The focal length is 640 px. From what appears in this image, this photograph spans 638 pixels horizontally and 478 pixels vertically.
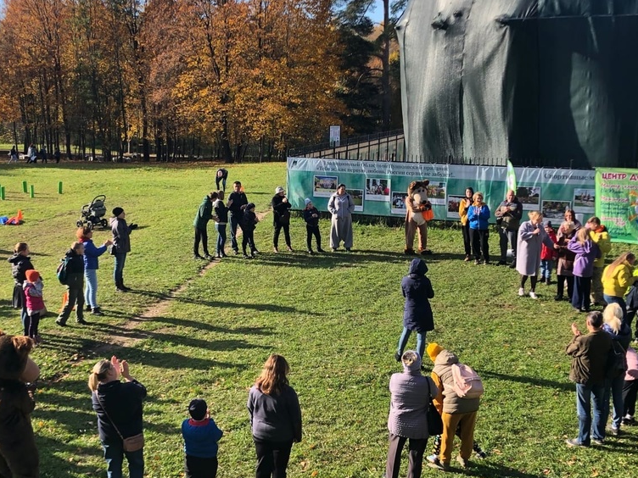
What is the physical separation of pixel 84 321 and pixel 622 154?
1606 cm

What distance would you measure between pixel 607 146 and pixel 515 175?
134 inches

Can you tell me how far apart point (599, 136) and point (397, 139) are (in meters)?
9.63

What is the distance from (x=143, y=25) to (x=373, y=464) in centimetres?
4735

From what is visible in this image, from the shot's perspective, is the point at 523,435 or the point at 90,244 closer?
the point at 523,435

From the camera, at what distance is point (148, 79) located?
45937mm

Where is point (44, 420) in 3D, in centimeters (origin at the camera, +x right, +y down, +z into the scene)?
(-355, 235, 807)

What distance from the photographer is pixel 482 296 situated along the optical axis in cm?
1392

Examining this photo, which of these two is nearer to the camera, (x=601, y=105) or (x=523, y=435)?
(x=523, y=435)

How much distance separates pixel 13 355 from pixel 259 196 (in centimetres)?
2055

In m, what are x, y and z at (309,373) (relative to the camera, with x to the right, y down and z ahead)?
(-0.16, 2.04, 9.77)

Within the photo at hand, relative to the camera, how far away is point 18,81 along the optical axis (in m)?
50.1

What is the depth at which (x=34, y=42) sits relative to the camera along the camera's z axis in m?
49.5

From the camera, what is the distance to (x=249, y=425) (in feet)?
26.7

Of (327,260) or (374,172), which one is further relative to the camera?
(374,172)

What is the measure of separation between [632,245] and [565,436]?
10.8m

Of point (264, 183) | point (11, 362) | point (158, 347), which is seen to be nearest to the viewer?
point (11, 362)

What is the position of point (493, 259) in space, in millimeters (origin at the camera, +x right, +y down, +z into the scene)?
(4465, 532, 17010)

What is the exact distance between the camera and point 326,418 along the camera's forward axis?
840 cm

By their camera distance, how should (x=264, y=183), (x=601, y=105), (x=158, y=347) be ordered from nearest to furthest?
(x=158, y=347)
(x=601, y=105)
(x=264, y=183)

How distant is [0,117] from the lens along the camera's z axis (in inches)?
2177

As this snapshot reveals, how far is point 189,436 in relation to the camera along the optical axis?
236 inches

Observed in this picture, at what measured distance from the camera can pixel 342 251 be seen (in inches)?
696
